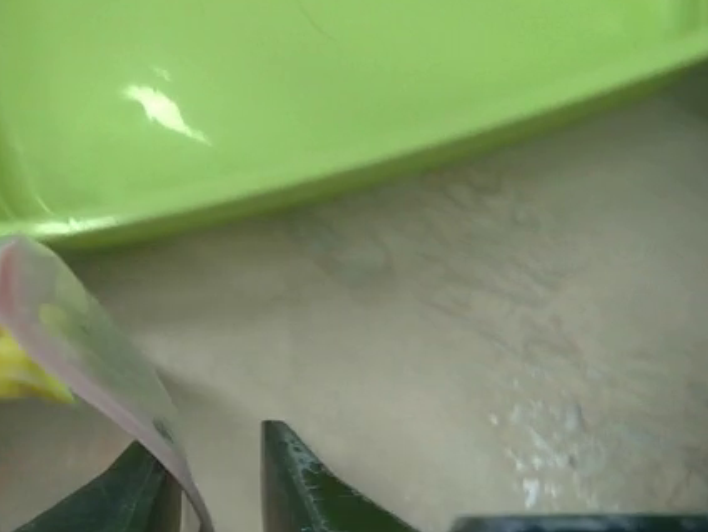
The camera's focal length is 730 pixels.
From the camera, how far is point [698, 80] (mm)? About 329 millimeters
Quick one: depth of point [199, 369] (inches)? About 12 inches
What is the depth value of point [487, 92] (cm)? About 32 centimeters
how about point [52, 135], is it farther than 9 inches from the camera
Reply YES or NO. YES
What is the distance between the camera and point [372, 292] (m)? About 0.30 meters
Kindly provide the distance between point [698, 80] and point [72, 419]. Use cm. About 30 centimeters
